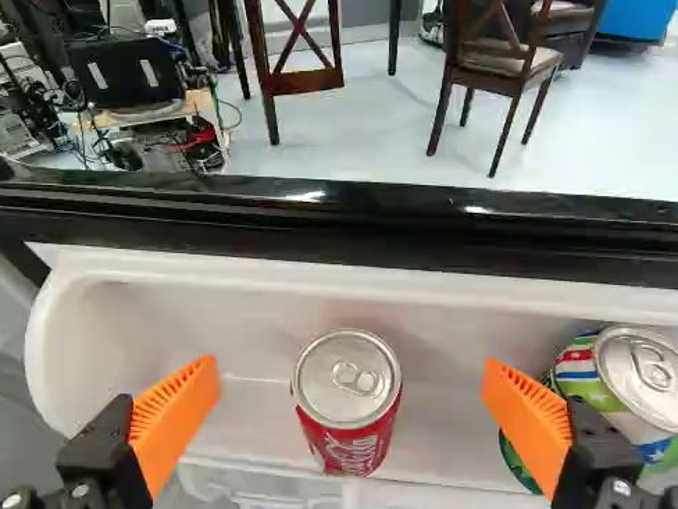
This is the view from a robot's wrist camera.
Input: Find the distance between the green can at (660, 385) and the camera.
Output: About 13.0 cm.
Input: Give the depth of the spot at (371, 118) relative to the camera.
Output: About 216.2 cm.
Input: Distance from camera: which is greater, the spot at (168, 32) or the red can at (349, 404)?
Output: The spot at (168, 32).
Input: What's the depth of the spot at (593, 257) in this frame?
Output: About 13.3 cm.
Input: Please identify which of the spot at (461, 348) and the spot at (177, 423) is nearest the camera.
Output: The spot at (177, 423).
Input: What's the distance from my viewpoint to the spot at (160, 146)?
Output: About 143.8 cm.
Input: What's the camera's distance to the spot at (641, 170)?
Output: About 165.3 cm.
